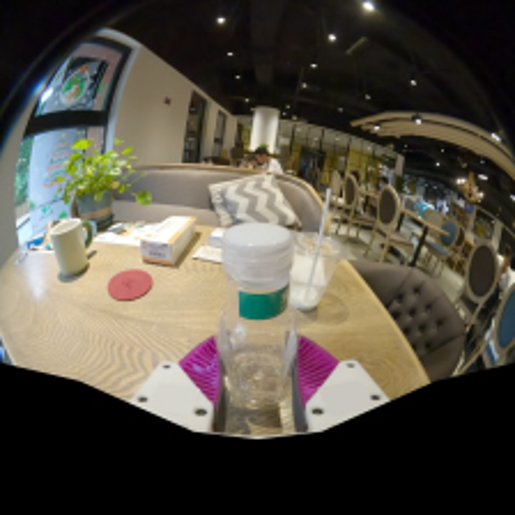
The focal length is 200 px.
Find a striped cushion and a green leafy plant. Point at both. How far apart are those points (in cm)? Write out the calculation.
Striped cushion: pixel (256, 196), depth: about 119.5 cm
Green leafy plant: pixel (100, 166), depth: about 38.6 cm
Gap in the image plane: about 45.4 cm
Depth gap = 119.5 - 38.6 = 80.9 cm
Straight-line distance = sqrt(gap in the image plane^2 + depth gap^2) = sqrt(45.4^2 + 80.9^2) = 92.8 cm
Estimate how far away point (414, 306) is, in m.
0.562
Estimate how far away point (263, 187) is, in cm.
123.6
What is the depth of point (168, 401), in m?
0.064
